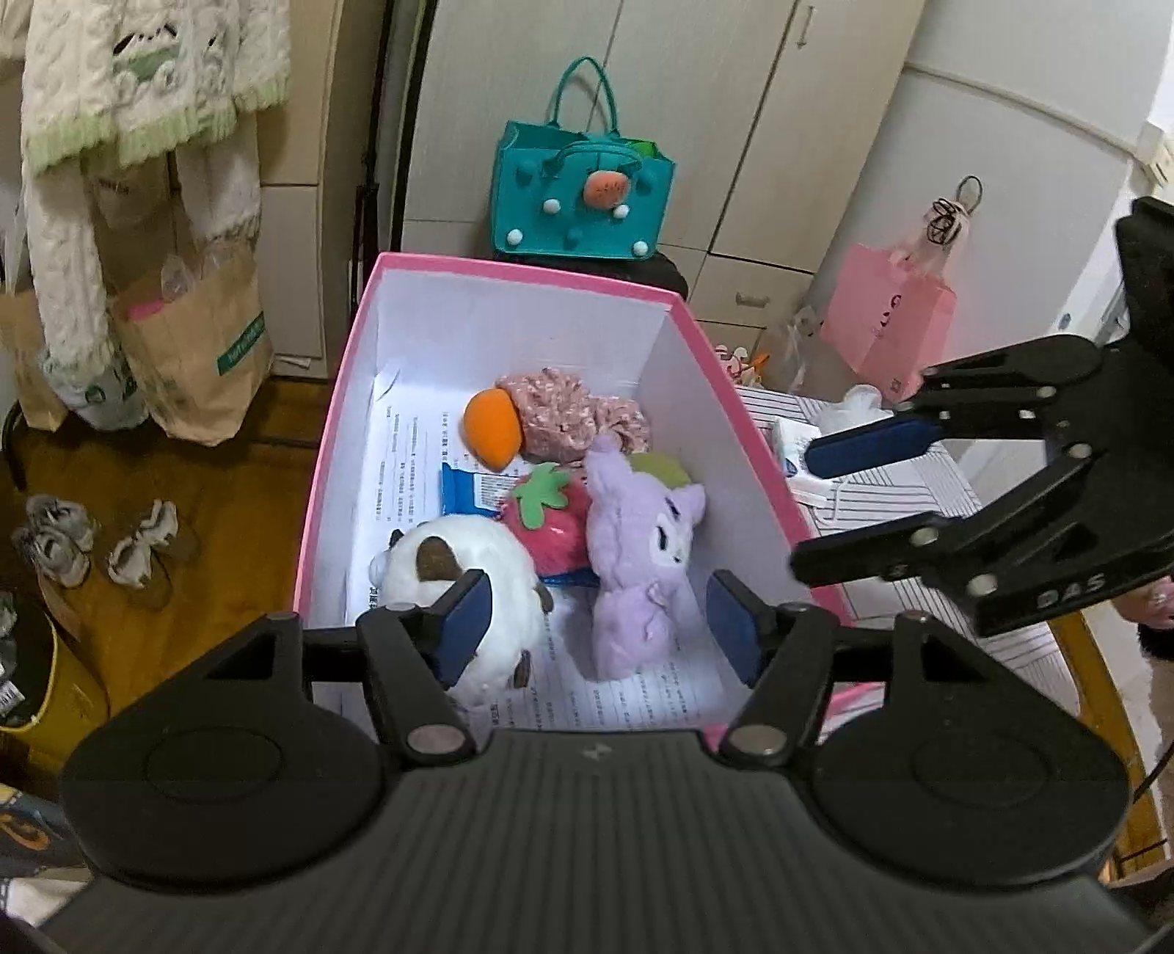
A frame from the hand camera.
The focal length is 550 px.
The pink bag at (887, 331), compared to the strawberry at (547, 514), appears on the right side in the image.
Which way the orange toy moves to reach the pink bag at (887, 331), left or right in the image: right.
Taking the pink bag at (887, 331) as reference, the teal bag at (580, 199) appears on the left side in the photo.
Left/right direction to push the pink bag at (887, 331) to the purple plush at (637, 544): left.
